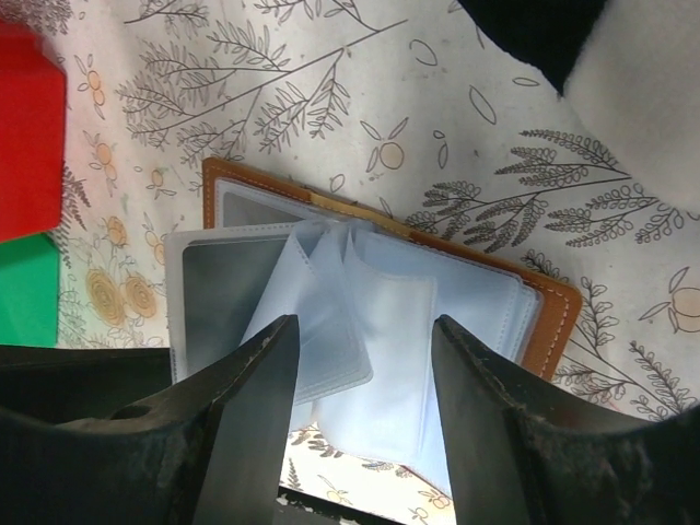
How far does the holder @ x=545, y=312 lie from the point of view of this shot?
Answer: From the viewpoint of this photo, the holder @ x=545, y=312 is 5.7 inches away.
Please verify whether the lens is less than 2 inches from the spot at x=685, y=174. Yes or no?
Answer: no
At what distance from the camera does the spot at x=627, y=259 appear?
Answer: The depth of the spot at x=627, y=259 is 5.1 inches.
What's the depth to the spot at x=248, y=86?
Answer: The picture puts the spot at x=248, y=86 at a depth of 7.3 inches.
